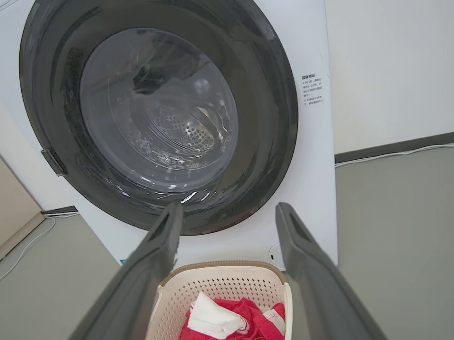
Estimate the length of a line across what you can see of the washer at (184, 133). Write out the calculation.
Physical span ≈ 59.7 cm
Edge pixels: (25, 133), (332, 133)
Span in pixels = 332 - 25 = 307 px
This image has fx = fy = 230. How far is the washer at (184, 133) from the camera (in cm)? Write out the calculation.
Distance = focal length * physical span / span in pixels = 230 * 59.7 / 307 = 44.7 cm
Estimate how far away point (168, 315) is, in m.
0.519
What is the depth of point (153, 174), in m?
0.501
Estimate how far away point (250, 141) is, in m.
0.385
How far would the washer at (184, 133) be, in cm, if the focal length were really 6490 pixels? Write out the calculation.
Distance = focal length * physical span / span in pixels = 6490 * 59.7 / 307 = 1262.1 cm
